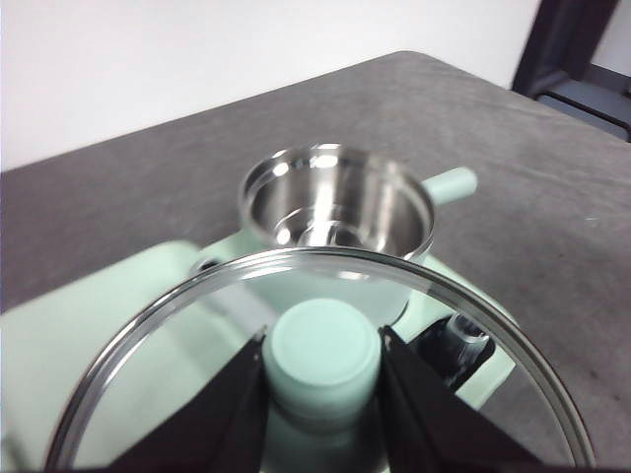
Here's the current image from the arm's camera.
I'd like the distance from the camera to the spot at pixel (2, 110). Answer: 52.7 cm
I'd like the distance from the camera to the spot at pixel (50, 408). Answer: 26.7 cm
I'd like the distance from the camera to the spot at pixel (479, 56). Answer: 125.7 cm
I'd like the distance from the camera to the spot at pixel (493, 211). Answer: 59.5 cm
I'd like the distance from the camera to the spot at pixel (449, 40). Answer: 110.5 cm
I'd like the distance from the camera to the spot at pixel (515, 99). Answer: 85.4 cm
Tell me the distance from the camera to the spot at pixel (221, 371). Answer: 9.6 cm
